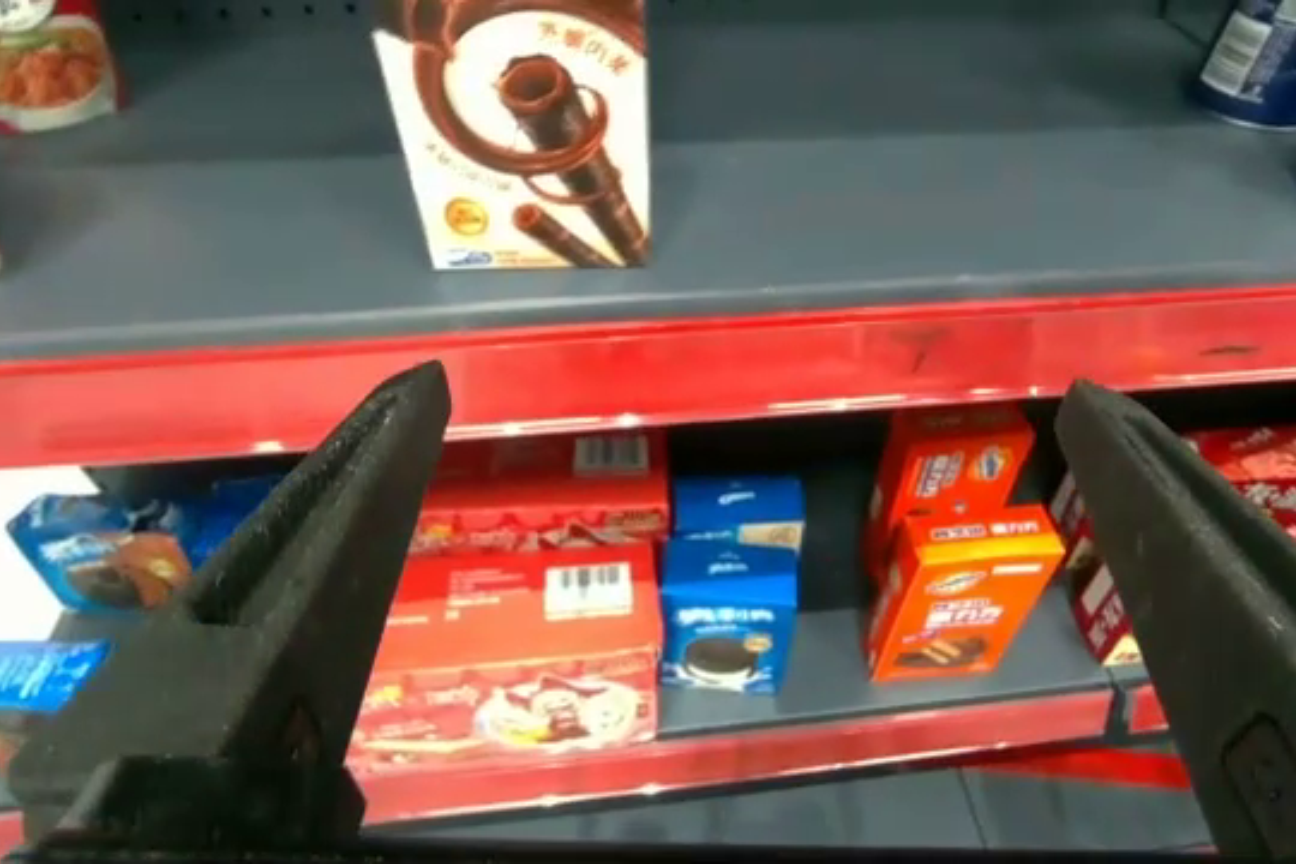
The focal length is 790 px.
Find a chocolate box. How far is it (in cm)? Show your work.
Position in the image: (514, 133)
Edges: (398, 135), (648, 132)
Size in the image = sqrt((648 - 398)**2 + (135 - 132)**2) = 250 px
True size ~ 8.6 cm
Distance = focal length * true size / size in the image = 790 * 8.6 / 250 = 27.2 cm
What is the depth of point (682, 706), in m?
0.615
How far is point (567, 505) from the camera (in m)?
0.560
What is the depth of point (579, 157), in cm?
27.3
